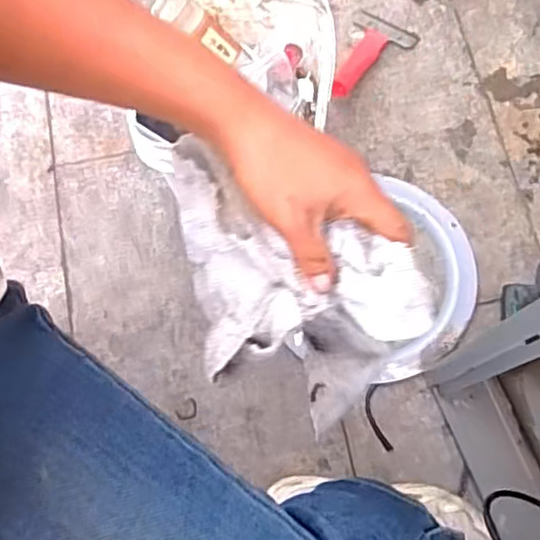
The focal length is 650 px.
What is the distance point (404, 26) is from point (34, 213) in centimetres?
58.2

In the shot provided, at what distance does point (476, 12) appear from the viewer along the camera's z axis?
0.934m

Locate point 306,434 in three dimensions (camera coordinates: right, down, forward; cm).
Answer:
(4.3, 19.1, 76.9)

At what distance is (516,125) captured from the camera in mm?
885

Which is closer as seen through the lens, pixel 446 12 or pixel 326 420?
pixel 326 420

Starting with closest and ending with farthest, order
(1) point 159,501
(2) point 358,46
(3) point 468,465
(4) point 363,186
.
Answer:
1. (1) point 159,501
2. (4) point 363,186
3. (3) point 468,465
4. (2) point 358,46

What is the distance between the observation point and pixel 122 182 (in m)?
0.859

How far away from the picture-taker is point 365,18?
3.031ft

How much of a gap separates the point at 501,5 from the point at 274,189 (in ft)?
2.515

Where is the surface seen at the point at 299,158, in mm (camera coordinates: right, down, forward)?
(16, -61, 347)

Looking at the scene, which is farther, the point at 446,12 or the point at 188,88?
the point at 446,12

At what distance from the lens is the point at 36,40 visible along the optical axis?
312 mm

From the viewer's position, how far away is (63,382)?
0.368 m

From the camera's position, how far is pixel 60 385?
365mm

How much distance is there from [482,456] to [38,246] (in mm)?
604

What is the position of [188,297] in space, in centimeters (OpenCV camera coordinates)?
(-10.2, 3.2, 81.5)

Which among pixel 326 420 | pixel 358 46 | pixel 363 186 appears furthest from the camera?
pixel 358 46

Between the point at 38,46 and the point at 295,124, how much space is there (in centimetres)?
13.6

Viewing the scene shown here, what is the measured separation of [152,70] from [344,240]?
0.142 meters

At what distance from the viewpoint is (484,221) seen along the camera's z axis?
84.6 centimetres

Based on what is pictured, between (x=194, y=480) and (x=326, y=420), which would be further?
(x=326, y=420)

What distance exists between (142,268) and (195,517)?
0.534m

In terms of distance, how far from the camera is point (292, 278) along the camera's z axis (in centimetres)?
37.9
